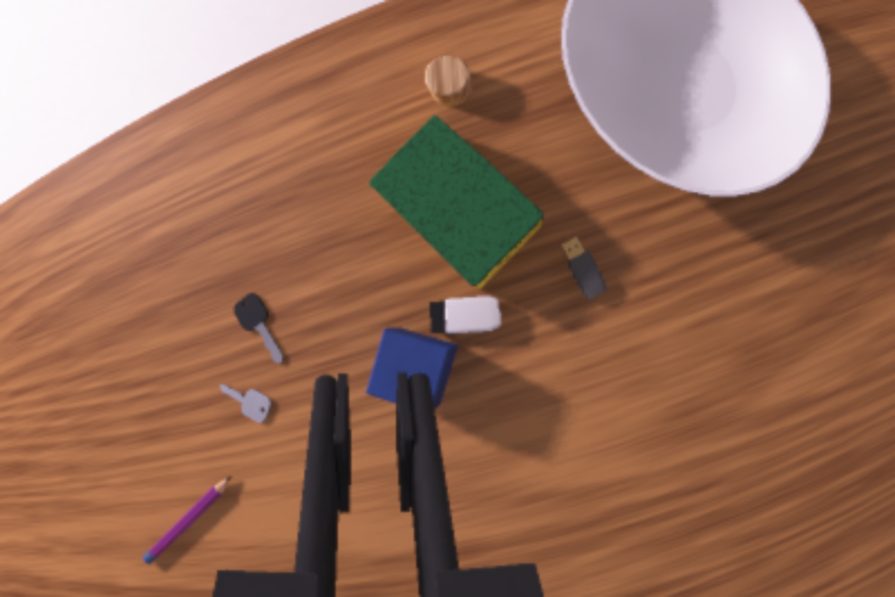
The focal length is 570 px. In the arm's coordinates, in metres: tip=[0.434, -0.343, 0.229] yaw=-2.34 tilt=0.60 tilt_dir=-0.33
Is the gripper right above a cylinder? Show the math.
Cylinder: pixel (448, 79)
Going straight down, the gripper lands at: (478, 347)
Gap right in the picture ≈ -0.010 m
Gap up in the picture ≈ 0.187 m
Picture right, in the arm's axes = (cos(yaw), sin(yaw)) = (cos(-2.34), sin(-2.34)) = (-0.696, -0.718)
Picture up, in the arm's axes = (-sin(yaw), cos(yaw)) = (0.718, -0.696)
Move = gap right × picture right + gap up × picture up = -0.010 × (-0.696, -0.718) + 0.187 × (0.718, -0.696) = (0.141, -0.123) m
Target = tip + move = (0.434, -0.343) + (0.141, -0.123) = (0.575, -0.466) m
Distance to move = √(0.141² + (-0.123)²) = 0.187 m
Lined up (within 0.02 m)? 0.187 ≥ 0.02, so no
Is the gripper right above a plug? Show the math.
Plug: pixel (464, 316)
Going straight down, the gripper lands at: (478, 347)
Gap right in the picture ≈ -0.007 m
Gap up in the picture ≈ 0.022 m
Picture right, in the arm's axes = (cos(yaw), sin(yaw)) = (cos(-2.34), sin(-2.34)) = (-0.696, -0.718)
Picture up, in the arm's axes = (-sin(yaw), cos(yaw)) = (0.718, -0.696)
Move = gap right × picture right + gap up × picture up = -0.007 × (-0.696, -0.718) + 0.022 × (0.718, -0.696) = (0.021, -0.010) m
Target = tip + move = (0.434, -0.343) + (0.021, -0.010) = (0.455, -0.353) m
Distance to move = √(0.021² + (-0.010)²) = 0.023 m
Lined up (within 0.02 m)? 0.023 ≥ 0.02, so no
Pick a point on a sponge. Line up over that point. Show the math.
Sponge: pixel (457, 202)
Going straight down, the gripper lands at: (478, 347)
Gap right in the picture ≈ -0.007 m
Gap up in the picture ≈ 0.095 m
Picture right, in the arm's axes = (cos(yaw), sin(yaw)) = (cos(-2.34), sin(-2.34)) = (-0.696, -0.718)
Picture up, in the arm's axes = (-sin(yaw), cos(yaw)) = (0.718, -0.696)
Move = gap right × picture right + gap up × picture up = -0.007 × (-0.696, -0.718) + 0.095 × (0.718, -0.696) = (0.073, -0.061) m
Target = tip + move = (0.434, -0.343) + (0.073, -0.061) = (0.507, -0.404) m
Distance to move = √(0.073² + (-0.061)²) = 0.095 m
Already lined up (within 0.02 m)? 0.095 ≥ 0.02, so no
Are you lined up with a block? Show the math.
Block: pixel (412, 361)
Going straight down, the gripper lands at: (478, 347)
Gap right in the picture ≈ -0.037 m
Gap up in the picture ≈ -0.005 m
Picture right, in the arm's axes = (cos(yaw), sin(yaw)) = (cos(-2.34), sin(-2.34)) = (-0.696, -0.718)
Picture up, in the arm's axes = (-sin(yaw), cos(yaw)) = (0.718, -0.696)
Move = gap right × picture right + gap up × picture up = -0.037 × (-0.696, -0.718) + (-0.005) × (0.718, -0.696) = (0.022, 0.030) m
Target = tip + move = (0.434, -0.343) + (0.022, 0.030) = (0.456, -0.313) m
Distance to move = √(0.022² + 0.030²) = 0.037 m
Lined up (within 0.02 m)? 0.037 ≥ 0.02, so no
